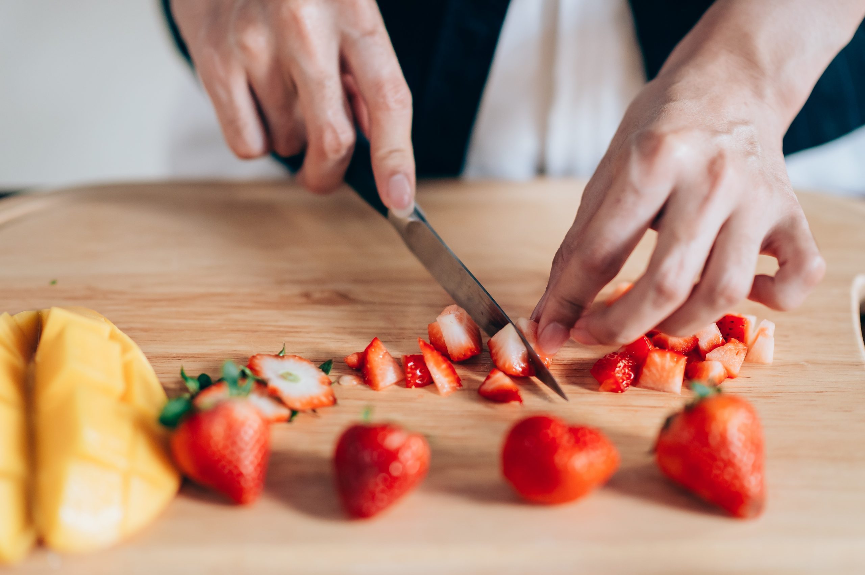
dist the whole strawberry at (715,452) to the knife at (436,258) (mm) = 150
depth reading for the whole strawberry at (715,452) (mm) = 238
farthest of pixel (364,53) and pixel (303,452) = pixel (364,53)
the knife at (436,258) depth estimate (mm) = 347
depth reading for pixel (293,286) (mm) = 365
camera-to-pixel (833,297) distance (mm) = 356
